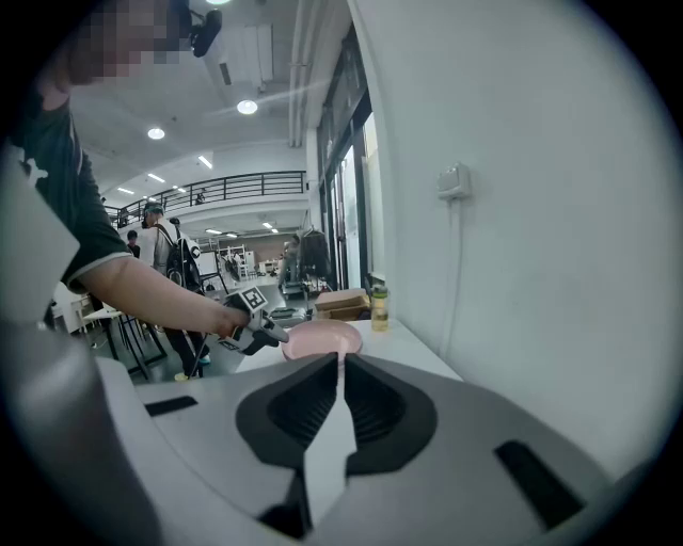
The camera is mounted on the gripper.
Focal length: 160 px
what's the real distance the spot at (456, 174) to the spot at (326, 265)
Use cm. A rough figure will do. 290 centimeters
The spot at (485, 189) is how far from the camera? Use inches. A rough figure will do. 11 inches
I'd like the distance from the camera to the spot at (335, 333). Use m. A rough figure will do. 0.55 meters
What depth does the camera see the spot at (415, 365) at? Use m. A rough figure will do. 0.40 meters
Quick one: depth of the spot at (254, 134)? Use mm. 3652 millimeters
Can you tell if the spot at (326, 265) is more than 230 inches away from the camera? nope
